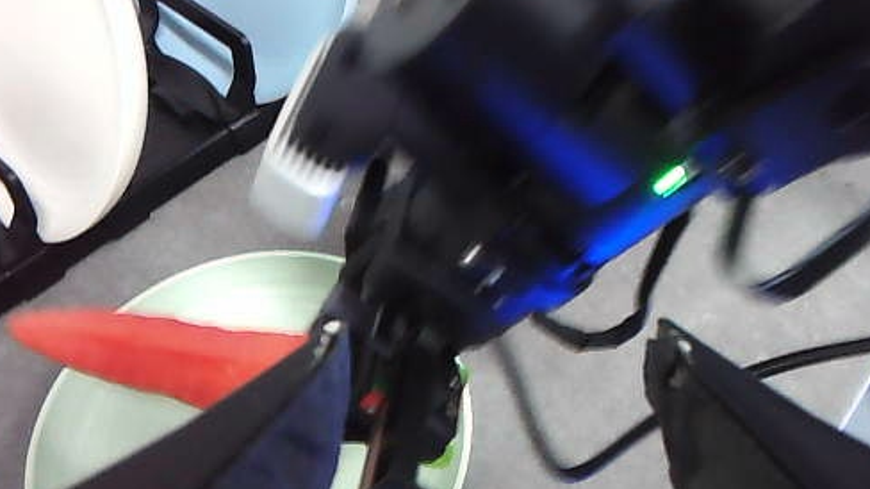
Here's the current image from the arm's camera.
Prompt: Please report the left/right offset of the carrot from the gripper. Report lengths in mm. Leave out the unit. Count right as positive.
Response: -107

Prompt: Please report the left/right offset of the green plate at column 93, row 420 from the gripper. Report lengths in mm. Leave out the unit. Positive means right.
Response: -195

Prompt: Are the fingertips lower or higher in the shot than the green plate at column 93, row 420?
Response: higher

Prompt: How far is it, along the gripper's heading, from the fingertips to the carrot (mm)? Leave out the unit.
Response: 130

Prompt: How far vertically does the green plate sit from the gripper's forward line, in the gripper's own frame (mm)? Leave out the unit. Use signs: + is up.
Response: -170

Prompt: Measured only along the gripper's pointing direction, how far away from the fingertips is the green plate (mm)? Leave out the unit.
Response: 211

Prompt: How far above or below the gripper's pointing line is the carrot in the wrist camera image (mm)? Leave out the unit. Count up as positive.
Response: -87

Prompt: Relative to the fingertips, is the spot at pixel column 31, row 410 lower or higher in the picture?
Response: lower

